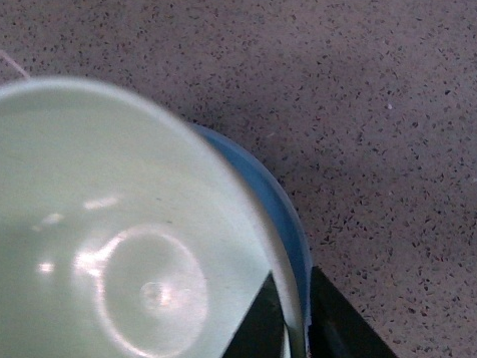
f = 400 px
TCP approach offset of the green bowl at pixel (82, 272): 0.040 metres
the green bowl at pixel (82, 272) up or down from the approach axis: Down
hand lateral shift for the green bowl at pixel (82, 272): Left 0.073 metres
